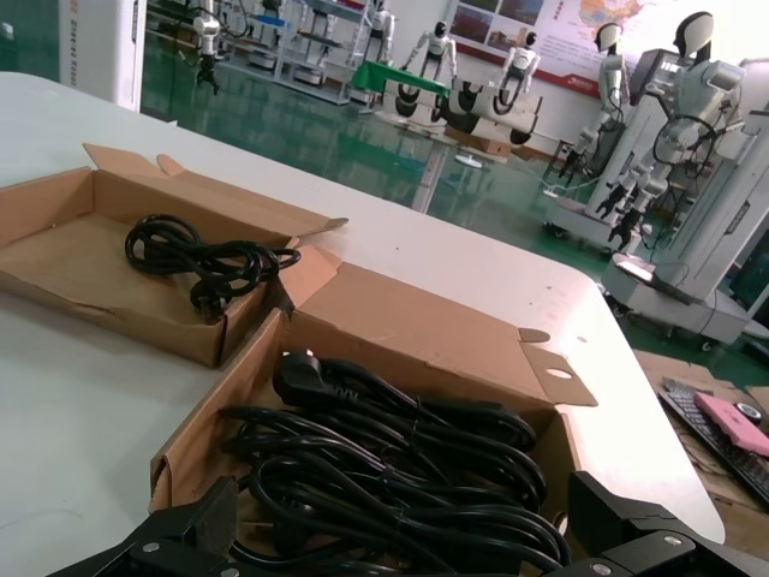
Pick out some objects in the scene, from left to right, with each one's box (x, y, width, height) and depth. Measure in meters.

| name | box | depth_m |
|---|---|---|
| cardboard box | [0, 145, 346, 222] | 0.459 |
| black power cable | [125, 214, 175, 106] | 0.443 |
| metal shelf rack | [147, 0, 229, 105] | 4.364 |
| cardboard box | [150, 248, 446, 271] | 0.425 |
| black power cable | [222, 355, 349, 221] | 0.280 |
| green cloth | [352, 61, 99, 35] | 3.896 |
| humanoid robot | [364, 0, 31, 65] | 4.309 |
| humanoid robot | [401, 22, 57, 59] | 4.054 |
| cardboard box | [445, 126, 68, 31] | 1.653 |
| humanoid robot | [499, 32, 42, 70] | 4.030 |
| humanoid robot | [560, 23, 70, 154] | 2.564 |
| humanoid robot | [598, 12, 147, 238] | 1.793 |
| cardboard box | [634, 351, 135, 210] | 0.928 |
| black keyboard | [658, 377, 111, 134] | 1.030 |

